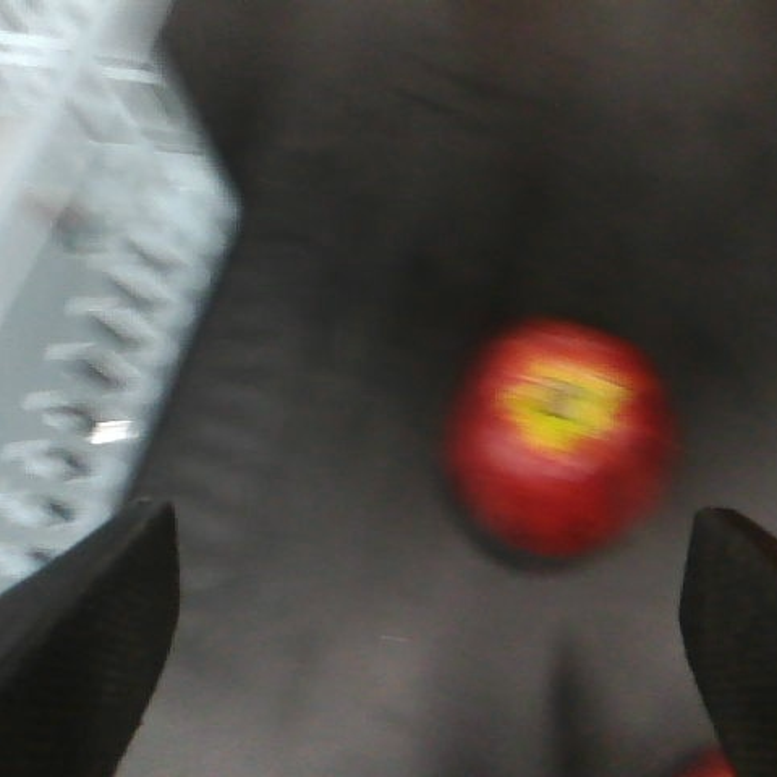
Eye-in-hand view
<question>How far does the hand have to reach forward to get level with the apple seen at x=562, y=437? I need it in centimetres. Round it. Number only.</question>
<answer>11</answer>
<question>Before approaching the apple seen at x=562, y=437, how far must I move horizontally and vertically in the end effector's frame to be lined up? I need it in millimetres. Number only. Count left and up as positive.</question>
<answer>(-35, -33)</answer>
